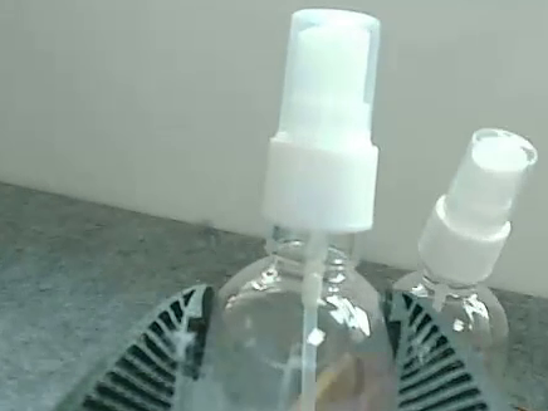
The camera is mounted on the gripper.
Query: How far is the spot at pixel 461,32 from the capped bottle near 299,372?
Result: About 0.277 m.
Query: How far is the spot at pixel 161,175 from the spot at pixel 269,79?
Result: About 0.119 m.
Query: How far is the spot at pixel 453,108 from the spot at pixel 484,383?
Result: About 0.276 m.
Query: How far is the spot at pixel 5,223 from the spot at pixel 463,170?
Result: About 0.369 m.
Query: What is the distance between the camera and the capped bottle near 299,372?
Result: About 0.105 m.
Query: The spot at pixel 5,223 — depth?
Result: About 0.425 m.
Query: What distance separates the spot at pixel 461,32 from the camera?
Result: About 0.324 m.
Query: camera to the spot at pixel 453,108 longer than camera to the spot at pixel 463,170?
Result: Yes.
